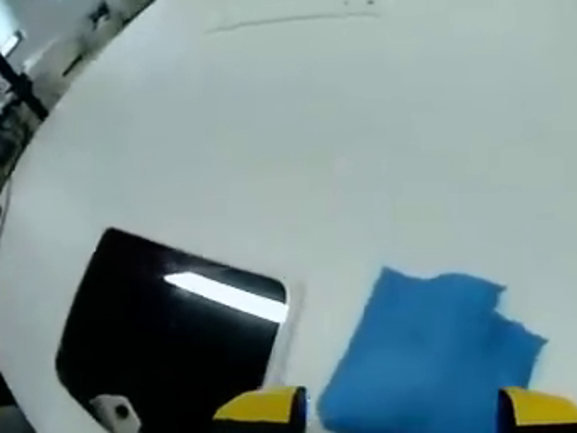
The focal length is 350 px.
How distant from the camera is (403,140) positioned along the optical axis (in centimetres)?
25.4

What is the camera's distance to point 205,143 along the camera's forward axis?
33.8cm

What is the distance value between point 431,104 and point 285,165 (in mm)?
129

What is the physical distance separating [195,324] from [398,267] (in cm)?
14.1

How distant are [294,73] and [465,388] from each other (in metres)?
0.324

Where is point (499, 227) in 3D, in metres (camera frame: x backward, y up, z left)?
(-0.192, -0.006, -0.130)

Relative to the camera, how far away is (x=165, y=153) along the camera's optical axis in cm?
35.8

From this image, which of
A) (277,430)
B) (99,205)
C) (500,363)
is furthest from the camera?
(99,205)

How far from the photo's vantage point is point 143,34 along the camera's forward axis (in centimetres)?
66.2

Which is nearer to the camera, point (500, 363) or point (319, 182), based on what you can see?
point (500, 363)

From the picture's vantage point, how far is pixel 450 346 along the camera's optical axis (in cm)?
15.0

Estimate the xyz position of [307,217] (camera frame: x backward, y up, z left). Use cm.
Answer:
(-24.8, -0.1, -1.4)

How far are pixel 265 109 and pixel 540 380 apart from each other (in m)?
0.312

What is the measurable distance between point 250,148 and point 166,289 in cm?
13.7

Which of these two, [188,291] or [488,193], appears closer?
[488,193]

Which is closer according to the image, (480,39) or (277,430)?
(277,430)

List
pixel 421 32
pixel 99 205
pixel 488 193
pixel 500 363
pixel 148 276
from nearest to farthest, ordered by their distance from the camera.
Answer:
pixel 500 363 < pixel 488 193 < pixel 148 276 < pixel 421 32 < pixel 99 205

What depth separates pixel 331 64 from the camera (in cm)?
33.8

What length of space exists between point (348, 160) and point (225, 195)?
0.104 m

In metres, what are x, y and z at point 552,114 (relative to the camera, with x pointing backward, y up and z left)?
(-0.218, 0.087, -0.206)

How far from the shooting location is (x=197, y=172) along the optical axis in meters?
0.320

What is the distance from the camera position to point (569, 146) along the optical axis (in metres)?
0.199

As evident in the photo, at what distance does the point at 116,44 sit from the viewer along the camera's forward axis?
720 millimetres
